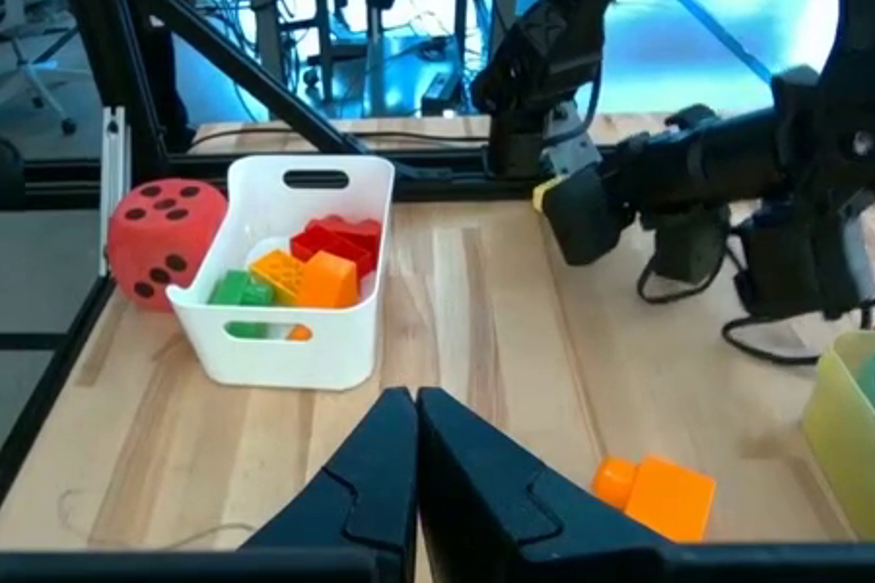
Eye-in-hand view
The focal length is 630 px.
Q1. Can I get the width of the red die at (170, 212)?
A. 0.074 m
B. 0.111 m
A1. A

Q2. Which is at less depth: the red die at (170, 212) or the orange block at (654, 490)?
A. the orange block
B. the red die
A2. A

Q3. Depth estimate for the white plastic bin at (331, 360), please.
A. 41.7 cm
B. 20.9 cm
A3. A

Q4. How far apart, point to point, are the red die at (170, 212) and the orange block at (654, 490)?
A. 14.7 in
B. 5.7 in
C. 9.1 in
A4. A

